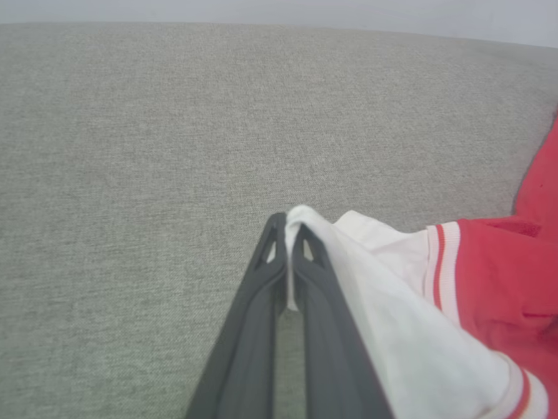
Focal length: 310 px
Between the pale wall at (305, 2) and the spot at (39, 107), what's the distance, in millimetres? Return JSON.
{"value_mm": 448}
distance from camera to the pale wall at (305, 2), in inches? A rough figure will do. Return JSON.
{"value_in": 20}
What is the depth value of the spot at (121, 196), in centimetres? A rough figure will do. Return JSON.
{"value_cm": 18}
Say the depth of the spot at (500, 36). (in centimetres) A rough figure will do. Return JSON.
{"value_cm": 58}
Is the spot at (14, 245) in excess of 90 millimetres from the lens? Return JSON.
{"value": true}
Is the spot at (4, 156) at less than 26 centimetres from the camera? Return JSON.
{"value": true}
